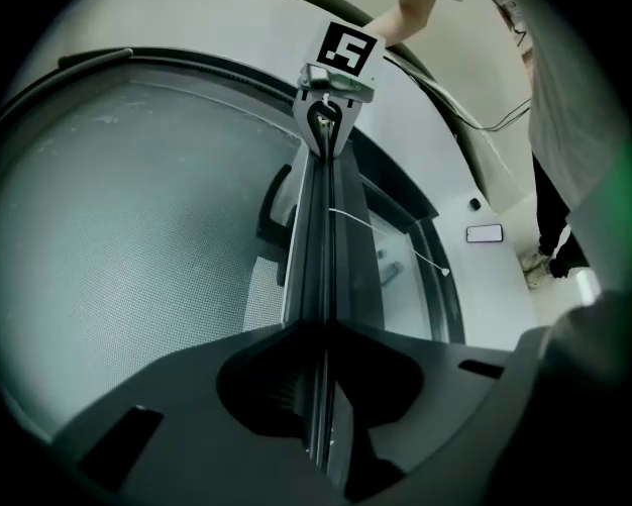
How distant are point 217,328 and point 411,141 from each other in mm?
741

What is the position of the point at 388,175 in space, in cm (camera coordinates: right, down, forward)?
(28.7, -30.7, 53.3)

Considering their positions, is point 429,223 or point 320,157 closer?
point 320,157

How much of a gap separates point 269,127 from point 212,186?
278 mm

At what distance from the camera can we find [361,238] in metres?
0.19

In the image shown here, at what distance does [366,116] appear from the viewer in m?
0.37

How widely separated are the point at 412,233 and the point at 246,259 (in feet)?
2.73

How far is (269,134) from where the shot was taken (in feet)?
1.03

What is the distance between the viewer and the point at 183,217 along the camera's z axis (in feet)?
0.49

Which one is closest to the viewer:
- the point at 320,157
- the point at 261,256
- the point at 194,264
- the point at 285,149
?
the point at 194,264

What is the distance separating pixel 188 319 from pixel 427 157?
2.733ft

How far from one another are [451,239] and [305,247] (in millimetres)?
803

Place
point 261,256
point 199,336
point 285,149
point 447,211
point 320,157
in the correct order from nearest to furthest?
1. point 199,336
2. point 261,256
3. point 320,157
4. point 285,149
5. point 447,211

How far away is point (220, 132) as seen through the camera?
230mm

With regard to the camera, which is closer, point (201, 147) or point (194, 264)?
point (194, 264)

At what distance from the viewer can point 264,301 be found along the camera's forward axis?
16.6 cm

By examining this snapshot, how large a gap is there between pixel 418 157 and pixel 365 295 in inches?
25.88

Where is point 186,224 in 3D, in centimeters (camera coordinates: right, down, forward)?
(-15.6, -3.4, 14.9)

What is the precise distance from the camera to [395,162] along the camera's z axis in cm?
49.0

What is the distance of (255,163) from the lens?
9.83 inches

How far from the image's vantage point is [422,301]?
0.58 metres

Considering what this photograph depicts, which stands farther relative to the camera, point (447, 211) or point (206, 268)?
point (447, 211)

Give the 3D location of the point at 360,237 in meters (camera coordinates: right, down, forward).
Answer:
(0.057, -0.019, 0.190)
